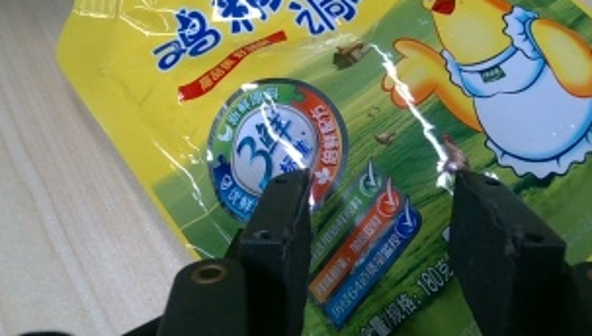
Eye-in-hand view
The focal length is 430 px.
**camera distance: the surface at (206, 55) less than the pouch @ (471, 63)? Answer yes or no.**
no

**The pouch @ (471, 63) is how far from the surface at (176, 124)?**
Around 9.1 cm.

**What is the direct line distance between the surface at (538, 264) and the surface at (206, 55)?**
I get 11.6 cm.

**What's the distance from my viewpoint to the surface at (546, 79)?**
The depth is 11.8 cm.

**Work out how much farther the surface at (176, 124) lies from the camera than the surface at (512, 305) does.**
It's 7.3 cm deeper.

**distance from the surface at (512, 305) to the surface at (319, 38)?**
Roughly 9.9 cm.

